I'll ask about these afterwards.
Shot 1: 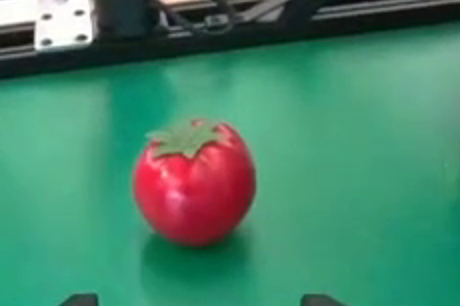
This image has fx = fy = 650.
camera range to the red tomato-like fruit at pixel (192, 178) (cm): 33.5
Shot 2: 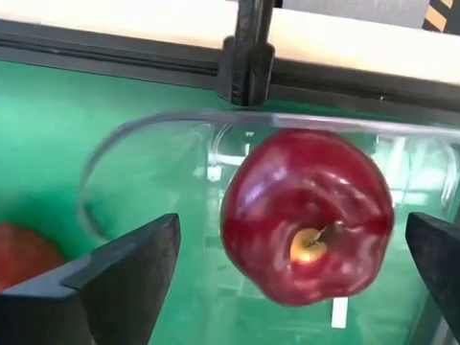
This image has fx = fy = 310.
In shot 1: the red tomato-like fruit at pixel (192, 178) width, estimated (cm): 6.6
